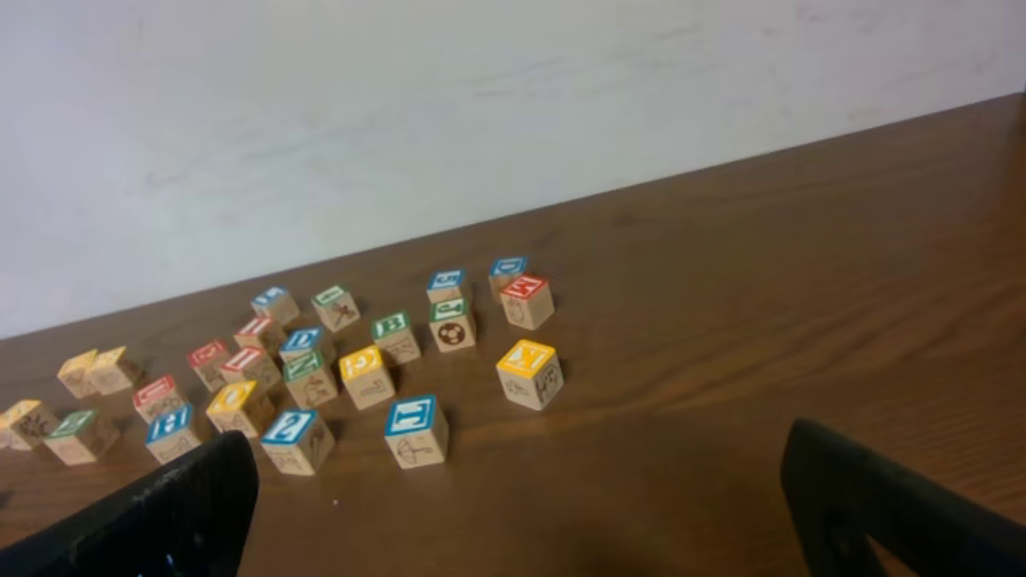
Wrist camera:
> What's the grasp width for the blue-lettered cube at x=297, y=441? I need it in cm.
3.9
> depth from camera for the blue-lettered cube at x=297, y=441
I need it in cm.
32.5
